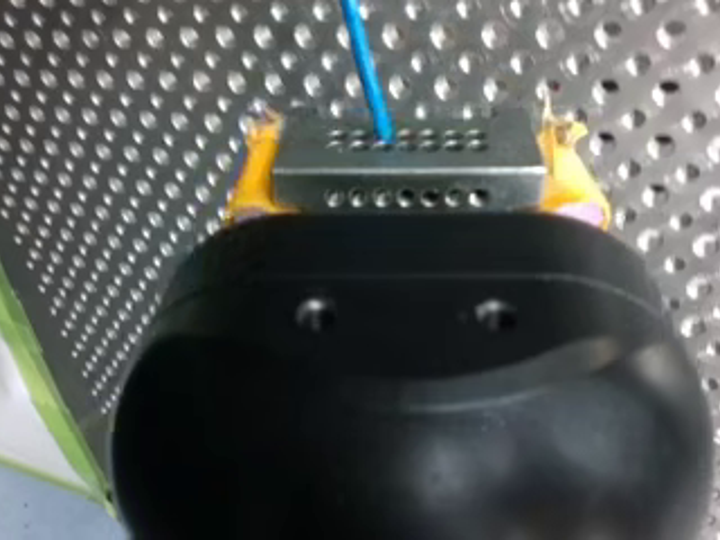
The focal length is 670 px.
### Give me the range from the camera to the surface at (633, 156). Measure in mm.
Around 249mm.

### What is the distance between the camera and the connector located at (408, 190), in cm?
Around 12.0cm.

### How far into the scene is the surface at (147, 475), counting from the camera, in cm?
Around 7.7cm.

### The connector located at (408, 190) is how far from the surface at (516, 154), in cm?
Around 2.0cm.

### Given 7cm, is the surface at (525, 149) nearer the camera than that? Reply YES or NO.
NO.

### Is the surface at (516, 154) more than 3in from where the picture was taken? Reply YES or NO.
YES.

